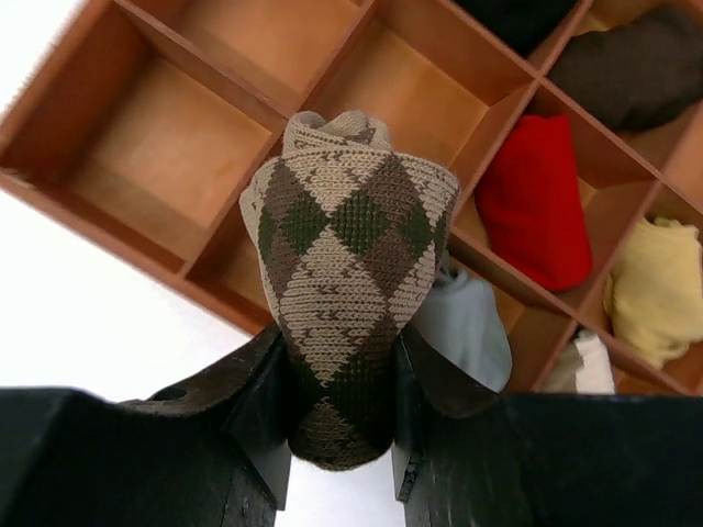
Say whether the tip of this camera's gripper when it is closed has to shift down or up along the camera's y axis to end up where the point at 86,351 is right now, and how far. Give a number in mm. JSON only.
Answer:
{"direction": "down", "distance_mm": 27}

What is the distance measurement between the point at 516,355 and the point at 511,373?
1.1cm

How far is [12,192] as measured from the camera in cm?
16.5

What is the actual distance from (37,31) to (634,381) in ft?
1.205

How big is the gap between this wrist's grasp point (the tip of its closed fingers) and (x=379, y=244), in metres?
0.052

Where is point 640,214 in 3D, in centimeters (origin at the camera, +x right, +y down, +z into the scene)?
(13.9, -2.3, 21.3)

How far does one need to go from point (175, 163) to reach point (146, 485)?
213mm

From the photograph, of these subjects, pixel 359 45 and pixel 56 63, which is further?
pixel 359 45

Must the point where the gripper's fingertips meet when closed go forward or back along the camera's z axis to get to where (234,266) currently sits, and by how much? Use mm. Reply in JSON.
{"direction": "forward", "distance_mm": 76}

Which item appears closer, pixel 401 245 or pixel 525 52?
pixel 401 245

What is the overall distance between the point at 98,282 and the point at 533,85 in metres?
0.230

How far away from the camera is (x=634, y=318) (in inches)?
9.15

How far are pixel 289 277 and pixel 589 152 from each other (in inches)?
7.54

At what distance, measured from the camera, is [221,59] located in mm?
218

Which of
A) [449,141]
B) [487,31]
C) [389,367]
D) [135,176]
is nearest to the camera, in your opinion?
[389,367]

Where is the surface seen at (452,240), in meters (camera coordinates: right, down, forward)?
(0.045, -0.010, 0.211)

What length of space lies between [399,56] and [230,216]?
0.128 metres

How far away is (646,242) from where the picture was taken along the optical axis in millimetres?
225

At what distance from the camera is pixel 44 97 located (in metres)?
0.167

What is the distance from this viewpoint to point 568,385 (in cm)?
21.2

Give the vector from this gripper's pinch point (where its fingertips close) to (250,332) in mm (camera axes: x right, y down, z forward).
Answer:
(-41, 11, 33)

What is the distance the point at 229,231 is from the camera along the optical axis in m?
0.205

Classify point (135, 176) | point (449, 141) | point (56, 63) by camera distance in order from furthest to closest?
point (449, 141) > point (135, 176) > point (56, 63)

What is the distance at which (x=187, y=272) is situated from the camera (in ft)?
0.584

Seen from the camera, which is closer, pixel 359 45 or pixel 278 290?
pixel 278 290

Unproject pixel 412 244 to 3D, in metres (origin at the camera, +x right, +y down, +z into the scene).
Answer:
(0.013, -0.004, 0.107)

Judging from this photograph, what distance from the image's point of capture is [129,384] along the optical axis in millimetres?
219
